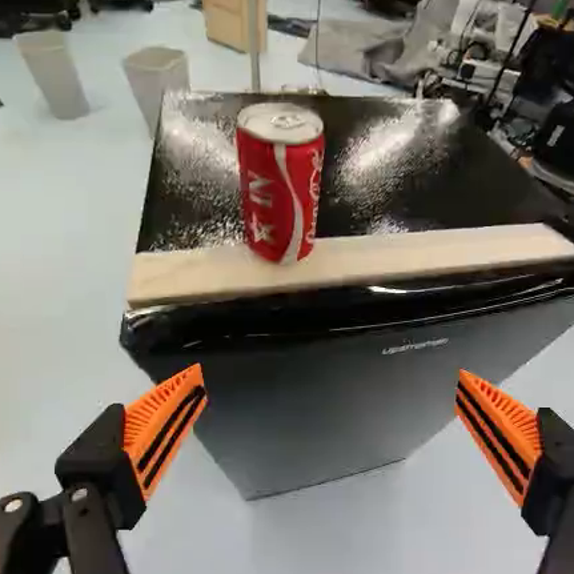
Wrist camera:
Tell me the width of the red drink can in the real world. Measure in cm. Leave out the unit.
5.6
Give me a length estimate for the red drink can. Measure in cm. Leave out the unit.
11.4
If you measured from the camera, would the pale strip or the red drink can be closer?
red drink can
